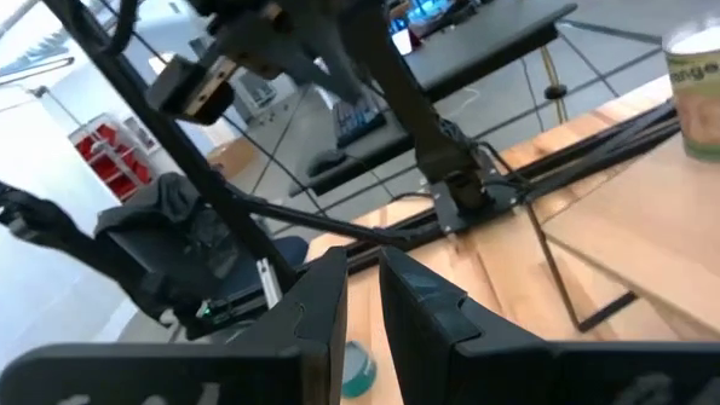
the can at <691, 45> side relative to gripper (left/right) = right
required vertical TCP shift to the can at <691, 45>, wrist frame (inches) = up by 2.3
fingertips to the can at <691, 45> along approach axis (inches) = 8.4
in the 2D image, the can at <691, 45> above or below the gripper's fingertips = above
